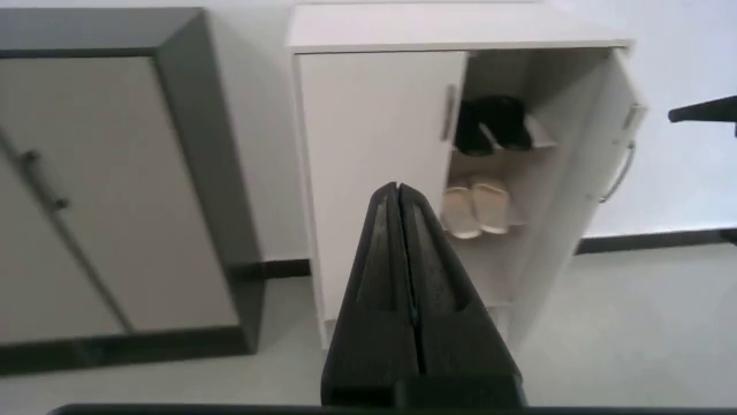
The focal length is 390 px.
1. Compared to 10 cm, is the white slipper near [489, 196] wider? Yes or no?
No
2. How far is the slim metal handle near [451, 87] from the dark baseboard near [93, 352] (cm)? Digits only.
103.3
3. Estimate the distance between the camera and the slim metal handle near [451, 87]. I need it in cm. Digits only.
56.9
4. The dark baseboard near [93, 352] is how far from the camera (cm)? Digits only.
94.8
